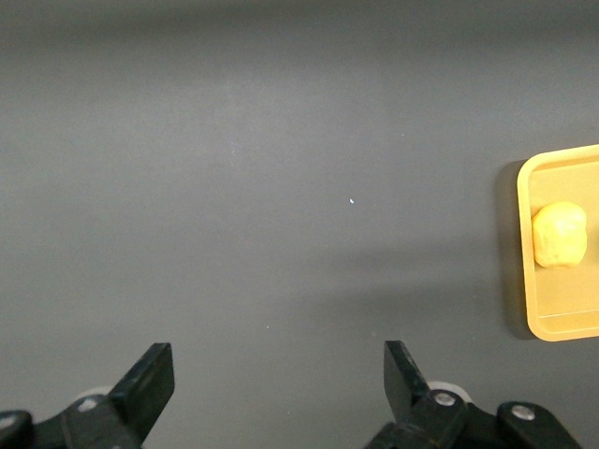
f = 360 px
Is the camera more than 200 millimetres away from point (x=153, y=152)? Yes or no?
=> yes
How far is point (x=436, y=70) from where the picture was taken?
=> 484 millimetres from the camera.
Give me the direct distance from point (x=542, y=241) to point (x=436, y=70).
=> My estimate is 268 millimetres.
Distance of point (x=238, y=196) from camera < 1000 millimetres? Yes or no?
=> yes
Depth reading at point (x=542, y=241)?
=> Estimated at 476 millimetres.
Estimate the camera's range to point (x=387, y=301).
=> About 530 millimetres.
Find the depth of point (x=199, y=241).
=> Roughly 528 millimetres.
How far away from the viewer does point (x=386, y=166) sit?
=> Roughly 503 millimetres from the viewpoint.
